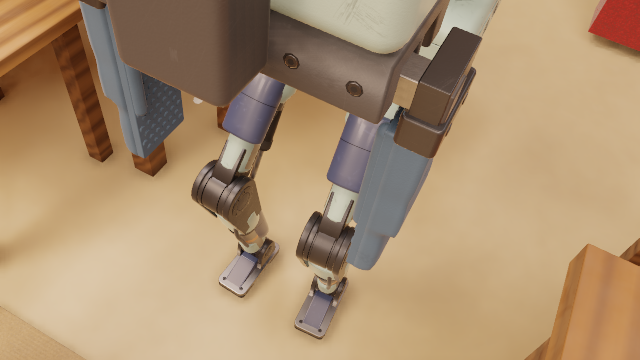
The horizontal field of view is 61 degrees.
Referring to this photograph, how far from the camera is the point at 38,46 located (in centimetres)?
104.7

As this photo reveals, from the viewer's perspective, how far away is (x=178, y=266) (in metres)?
1.280

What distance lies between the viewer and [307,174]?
1.492m

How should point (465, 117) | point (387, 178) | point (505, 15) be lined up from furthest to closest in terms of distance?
1. point (505, 15)
2. point (465, 117)
3. point (387, 178)

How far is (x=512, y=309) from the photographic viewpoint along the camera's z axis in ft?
4.299

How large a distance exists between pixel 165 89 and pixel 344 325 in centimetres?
108.6

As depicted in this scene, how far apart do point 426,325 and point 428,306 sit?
0.049m

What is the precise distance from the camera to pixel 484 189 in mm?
1531

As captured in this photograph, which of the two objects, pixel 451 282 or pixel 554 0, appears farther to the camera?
pixel 554 0

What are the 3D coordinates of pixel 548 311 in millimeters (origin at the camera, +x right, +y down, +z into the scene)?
(551, 317, 1318)

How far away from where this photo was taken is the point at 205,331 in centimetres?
119.2

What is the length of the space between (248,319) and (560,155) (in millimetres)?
1055

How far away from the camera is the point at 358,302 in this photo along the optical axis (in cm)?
127.6

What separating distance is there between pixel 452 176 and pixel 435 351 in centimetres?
52.3

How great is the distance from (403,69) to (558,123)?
176.2cm

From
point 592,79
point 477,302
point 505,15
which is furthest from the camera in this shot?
point 505,15

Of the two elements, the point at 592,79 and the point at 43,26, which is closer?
the point at 43,26

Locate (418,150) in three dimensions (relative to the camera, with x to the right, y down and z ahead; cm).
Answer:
(2.7, -0.8, 15.0)

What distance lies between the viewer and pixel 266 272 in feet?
4.253

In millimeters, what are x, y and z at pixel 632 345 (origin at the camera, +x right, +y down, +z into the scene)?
(269, 142, 470)

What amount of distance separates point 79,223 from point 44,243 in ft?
0.287

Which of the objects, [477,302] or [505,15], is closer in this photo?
[477,302]

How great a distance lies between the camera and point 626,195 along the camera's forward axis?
157.8 centimetres
